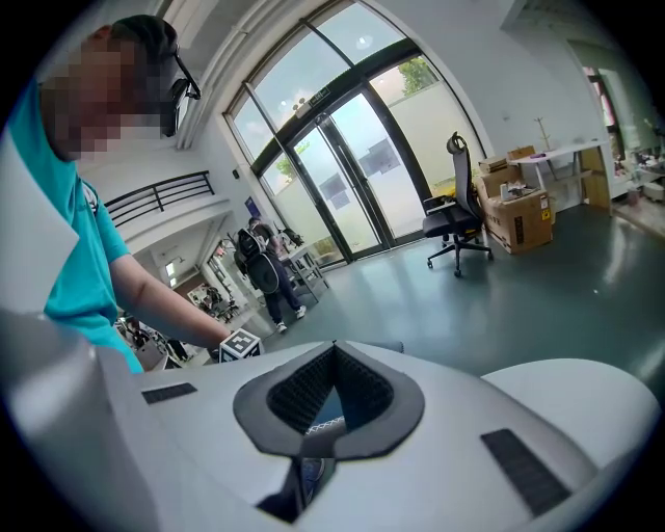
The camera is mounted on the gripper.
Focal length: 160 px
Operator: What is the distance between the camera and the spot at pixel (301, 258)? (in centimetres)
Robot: It's 237.2 cm away.
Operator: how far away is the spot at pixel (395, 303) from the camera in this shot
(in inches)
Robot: Depth: 55.4 in.
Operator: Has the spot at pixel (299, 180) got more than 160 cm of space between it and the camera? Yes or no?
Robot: Yes.
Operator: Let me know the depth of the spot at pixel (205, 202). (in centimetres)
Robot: The depth is 280.2 cm.
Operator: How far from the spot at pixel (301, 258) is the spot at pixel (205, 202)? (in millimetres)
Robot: I get 2732 mm.
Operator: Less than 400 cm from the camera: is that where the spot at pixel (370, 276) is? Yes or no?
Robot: Yes.
